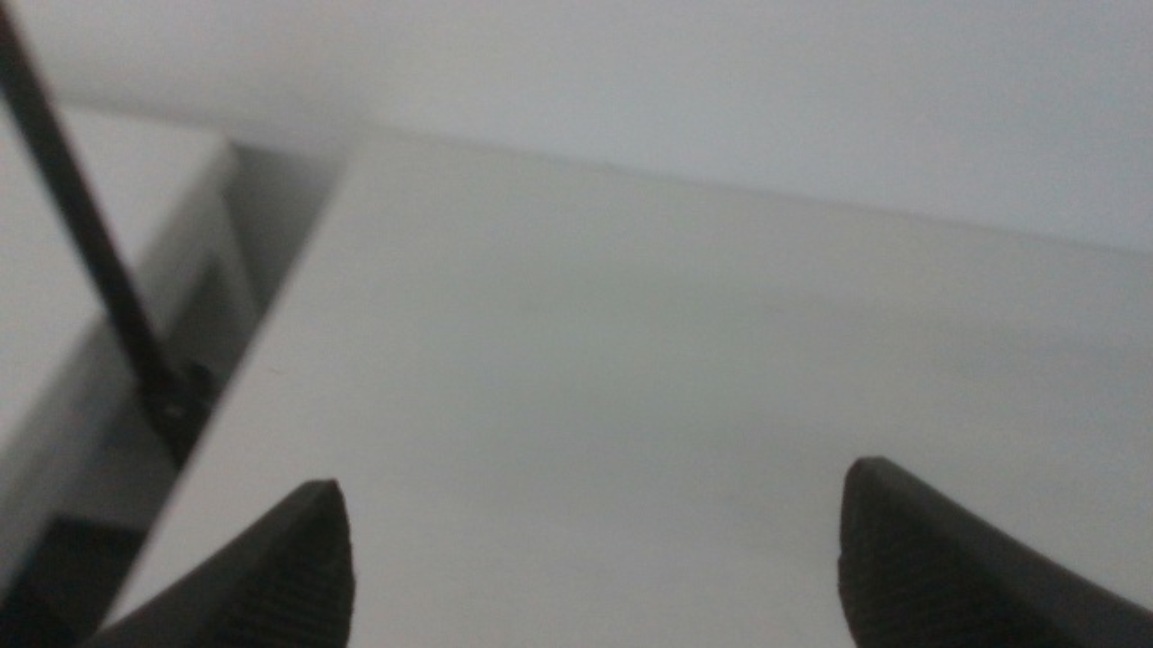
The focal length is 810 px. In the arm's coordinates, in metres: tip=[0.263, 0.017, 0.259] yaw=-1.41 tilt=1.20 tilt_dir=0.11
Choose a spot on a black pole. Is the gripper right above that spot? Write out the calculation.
Black pole: pixel (173, 396)
Where the gripper would land: below the picture
Gap right in the picture ≈ -0.206 m
Gap up in the picture ≈ 0.252 m
Picture right, in the arm's axes = (cos(yaw), sin(yaw)) = (cos(-1.41), sin(-1.41)) = (0.160, -0.987)
Picture up, in the arm's axes = (-sin(yaw), cos(yaw)) = (0.987, 0.160)
Move = gap right * picture right + gap up * picture up = -0.206 * (0.160, -0.987) + 0.252 * (0.987, 0.160) = (0.216, 0.244) m
Goal = tip + move = (0.263, 0.017) + (0.216, 0.244) = (0.479, 0.261) m
Distance to move = sqrt(0.216^2 + 0.244^2) = 0.326 m
Lined up (within 0.02 m)? 0.326 >= 0.02, so no
